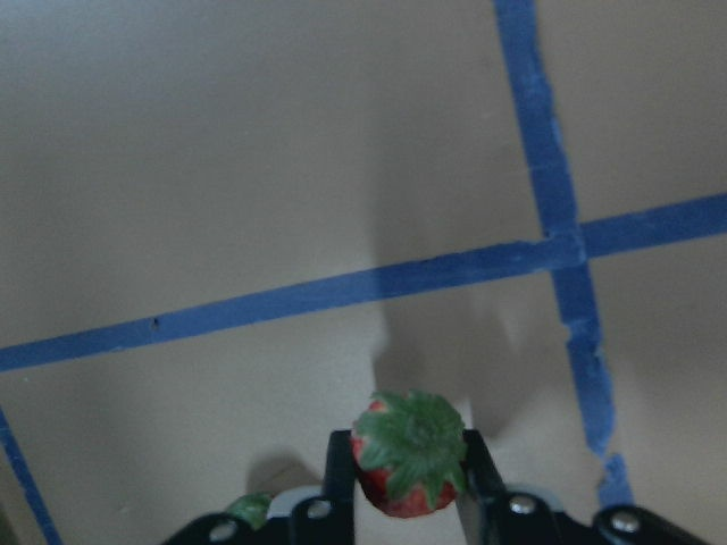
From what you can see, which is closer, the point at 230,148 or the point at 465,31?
the point at 465,31

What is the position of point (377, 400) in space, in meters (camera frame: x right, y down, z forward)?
(0.003, 0.034, 0.141)

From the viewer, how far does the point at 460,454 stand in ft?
0.44

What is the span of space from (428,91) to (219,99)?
0.212 ft

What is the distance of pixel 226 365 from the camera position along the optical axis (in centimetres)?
18.7

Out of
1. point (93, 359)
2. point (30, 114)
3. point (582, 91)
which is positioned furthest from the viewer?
point (93, 359)

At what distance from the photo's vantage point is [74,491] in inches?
9.05

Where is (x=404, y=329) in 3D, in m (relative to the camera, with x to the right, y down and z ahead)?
(0.012, 0.017, 0.164)

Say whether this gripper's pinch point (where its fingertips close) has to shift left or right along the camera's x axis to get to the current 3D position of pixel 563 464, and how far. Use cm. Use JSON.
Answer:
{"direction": "right", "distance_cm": 4.8}

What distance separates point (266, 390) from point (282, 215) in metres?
0.06

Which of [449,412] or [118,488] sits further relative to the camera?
[118,488]

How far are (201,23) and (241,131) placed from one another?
0.109 ft

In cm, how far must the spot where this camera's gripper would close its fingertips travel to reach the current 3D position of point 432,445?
3.3

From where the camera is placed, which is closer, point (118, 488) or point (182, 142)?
point (182, 142)

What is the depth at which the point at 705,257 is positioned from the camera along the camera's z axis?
13.4 centimetres

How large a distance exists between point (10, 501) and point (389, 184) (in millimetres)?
237

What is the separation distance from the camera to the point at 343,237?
162 mm

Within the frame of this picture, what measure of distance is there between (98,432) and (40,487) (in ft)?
0.17

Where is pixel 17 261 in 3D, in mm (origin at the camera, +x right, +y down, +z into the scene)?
(-136, -5, 205)

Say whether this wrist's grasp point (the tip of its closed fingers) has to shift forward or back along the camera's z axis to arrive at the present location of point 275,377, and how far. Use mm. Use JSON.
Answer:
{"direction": "forward", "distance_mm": 22}

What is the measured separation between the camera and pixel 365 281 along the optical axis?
0.16 m

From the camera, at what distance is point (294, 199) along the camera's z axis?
0.16 m

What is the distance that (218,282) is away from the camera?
179 mm

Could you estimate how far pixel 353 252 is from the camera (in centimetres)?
16.2

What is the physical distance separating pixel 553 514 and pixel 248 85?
0.457 feet

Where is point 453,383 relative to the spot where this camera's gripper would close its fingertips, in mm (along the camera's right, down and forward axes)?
(15, -24, 3)

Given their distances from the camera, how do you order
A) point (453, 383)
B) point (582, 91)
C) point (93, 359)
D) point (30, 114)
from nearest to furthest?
point (582, 91)
point (453, 383)
point (30, 114)
point (93, 359)
